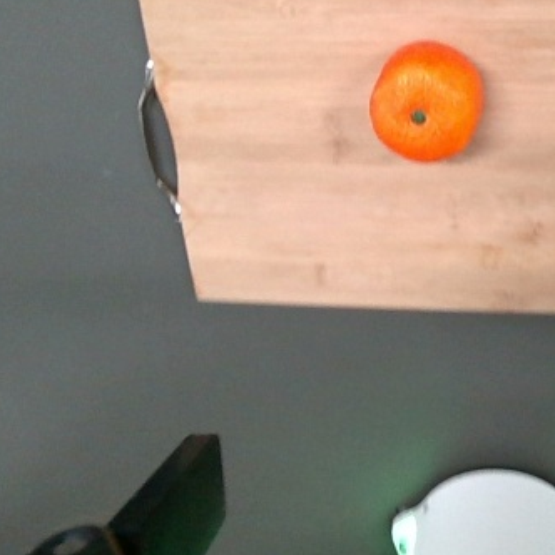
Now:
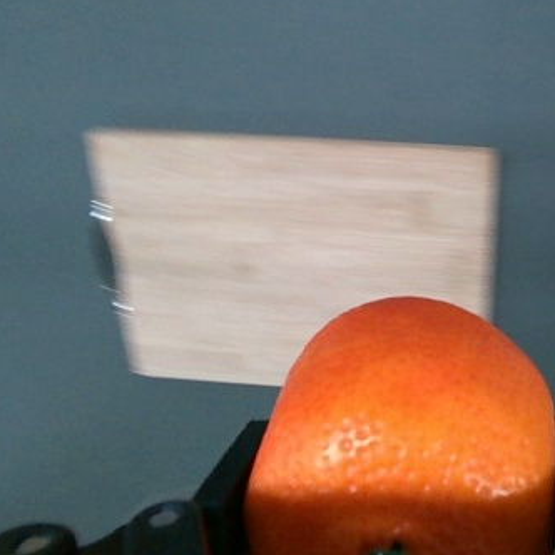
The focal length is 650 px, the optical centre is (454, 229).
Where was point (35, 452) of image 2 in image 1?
[70, 407]
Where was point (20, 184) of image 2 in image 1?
[42, 43]
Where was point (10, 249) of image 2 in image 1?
[31, 137]
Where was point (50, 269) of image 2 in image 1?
[83, 162]
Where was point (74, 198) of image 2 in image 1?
[112, 59]
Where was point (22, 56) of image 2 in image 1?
out of view
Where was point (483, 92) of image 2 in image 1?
out of view
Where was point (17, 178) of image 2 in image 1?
[37, 34]
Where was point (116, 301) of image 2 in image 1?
[168, 202]
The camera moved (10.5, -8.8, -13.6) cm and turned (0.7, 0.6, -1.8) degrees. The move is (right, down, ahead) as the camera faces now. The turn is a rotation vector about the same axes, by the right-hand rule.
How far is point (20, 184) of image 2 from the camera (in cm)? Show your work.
Same point in image 1: (42, 43)
Lens distortion: too large to triangulate
Estimated depth ≈ 56.3 cm
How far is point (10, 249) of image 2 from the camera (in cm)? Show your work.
Same point in image 1: (31, 137)
Lens distortion: small
Without the rotation = (31, 137) rotated by (-0.7, -0.6, 1.8) degrees = (25, 131)
Parallax in y = 131 − 249 = -118 px
Pixels from centre = 131 − 229 = -98 px
Depth = (focal length × move down − pixels from centre × move ahead) ÷ parallax = (650 × (-8.8) − (-98) × (-13.6)) ÷ (-118) = (-5720 − 1332.8) ÷ (-118) = -7052.8 ÷ (-118) = 59.8 cm
